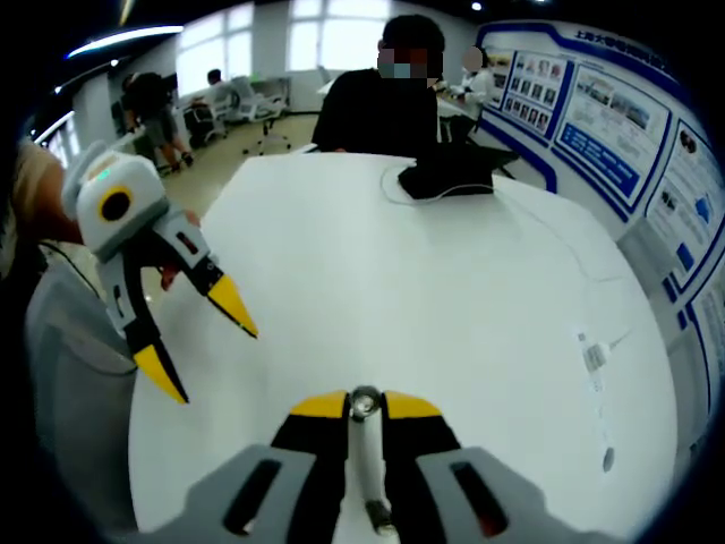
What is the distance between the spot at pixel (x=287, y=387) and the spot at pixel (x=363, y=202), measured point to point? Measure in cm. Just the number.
29.5
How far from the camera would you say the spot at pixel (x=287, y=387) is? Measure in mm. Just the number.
189
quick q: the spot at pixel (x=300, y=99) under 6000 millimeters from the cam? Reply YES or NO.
YES
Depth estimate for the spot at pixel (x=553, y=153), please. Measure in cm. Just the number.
163.5
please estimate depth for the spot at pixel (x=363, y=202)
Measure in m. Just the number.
0.373
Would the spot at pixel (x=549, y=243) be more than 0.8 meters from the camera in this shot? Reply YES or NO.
NO
